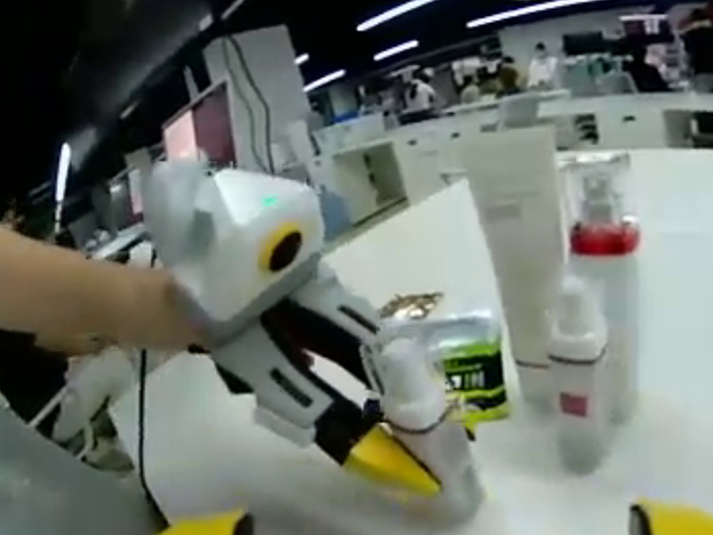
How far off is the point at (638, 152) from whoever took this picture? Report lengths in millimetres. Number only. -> 855
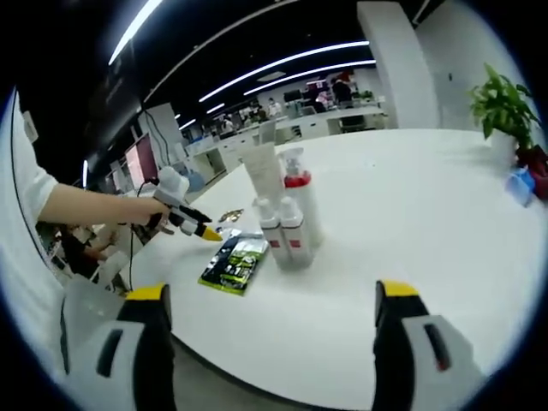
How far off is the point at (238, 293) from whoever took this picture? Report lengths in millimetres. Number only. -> 260
